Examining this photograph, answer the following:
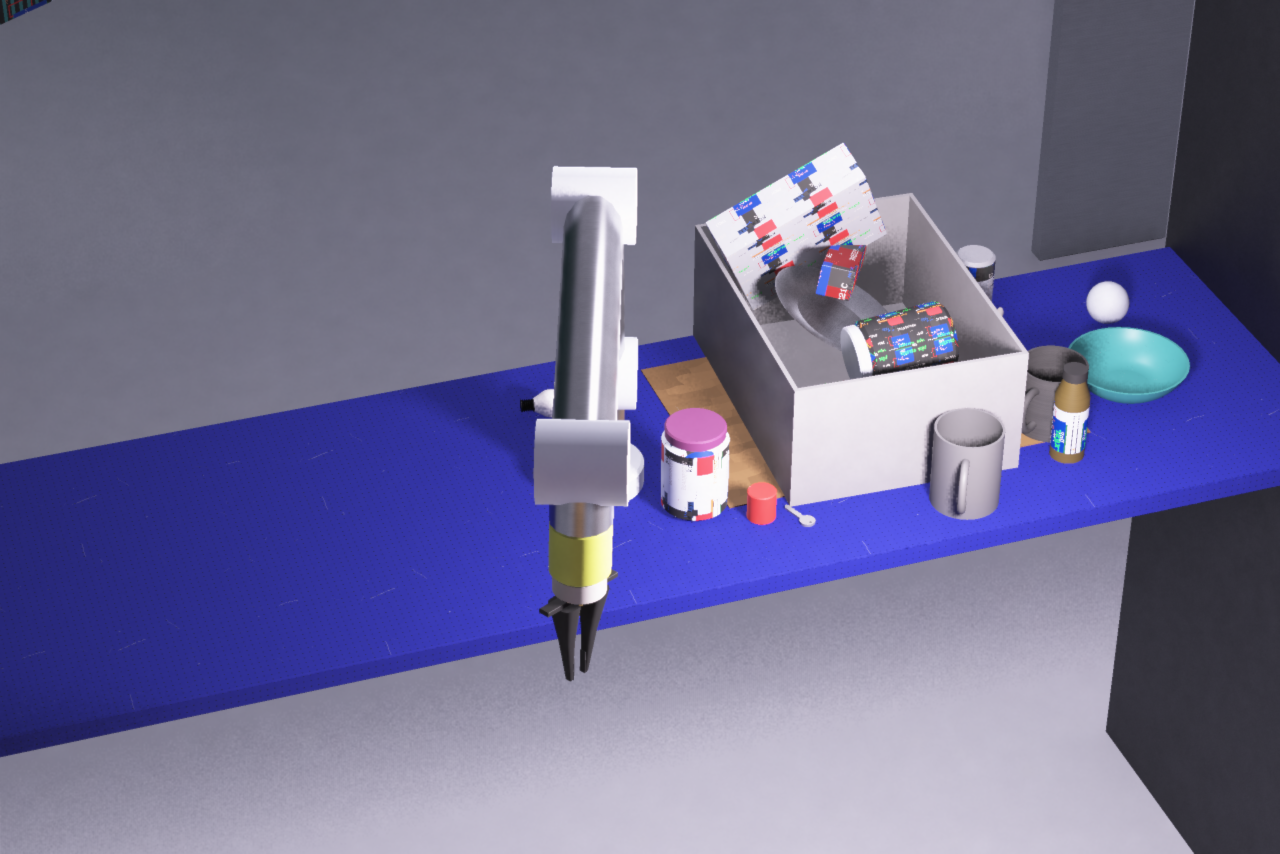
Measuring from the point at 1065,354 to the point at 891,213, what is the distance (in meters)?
0.324

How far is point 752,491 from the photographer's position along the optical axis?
11.858 feet

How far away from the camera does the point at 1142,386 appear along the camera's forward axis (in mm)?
3869

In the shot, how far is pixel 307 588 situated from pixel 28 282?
2412 millimetres

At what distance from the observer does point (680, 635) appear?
15.987ft

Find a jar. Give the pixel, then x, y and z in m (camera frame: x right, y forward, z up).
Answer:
(694, 464), at (0.065, 3.572, -0.045)

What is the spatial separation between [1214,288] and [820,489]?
0.738 m

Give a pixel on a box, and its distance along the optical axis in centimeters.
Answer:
(796, 223), 372.7 centimeters

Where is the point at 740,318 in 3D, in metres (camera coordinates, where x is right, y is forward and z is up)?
(0.126, 3.737, 0.136)

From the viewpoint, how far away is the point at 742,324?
3732mm

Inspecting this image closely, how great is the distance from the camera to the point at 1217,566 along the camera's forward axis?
420.3 cm

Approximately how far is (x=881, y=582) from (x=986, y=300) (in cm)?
133.1

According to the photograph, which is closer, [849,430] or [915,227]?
[849,430]

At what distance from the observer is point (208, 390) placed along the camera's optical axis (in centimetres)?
545.0

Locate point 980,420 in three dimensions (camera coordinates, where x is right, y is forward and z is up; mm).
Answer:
(415, 3648, 8)

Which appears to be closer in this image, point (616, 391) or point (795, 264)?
point (616, 391)

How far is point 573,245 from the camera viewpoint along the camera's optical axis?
10.818 ft

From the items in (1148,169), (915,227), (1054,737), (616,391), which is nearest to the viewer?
(616,391)

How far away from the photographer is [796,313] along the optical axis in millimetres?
3734
